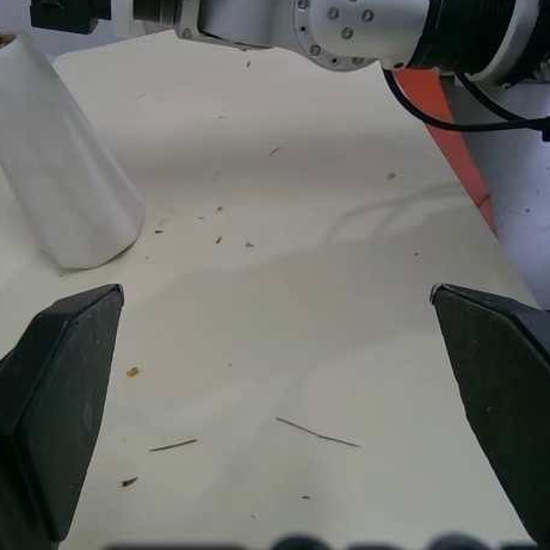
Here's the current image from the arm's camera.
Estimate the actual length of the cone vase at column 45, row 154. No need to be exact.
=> 0.14 m.
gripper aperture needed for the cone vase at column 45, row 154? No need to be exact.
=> 0.06 m.
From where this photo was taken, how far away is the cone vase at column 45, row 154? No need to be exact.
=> 0.27 m.
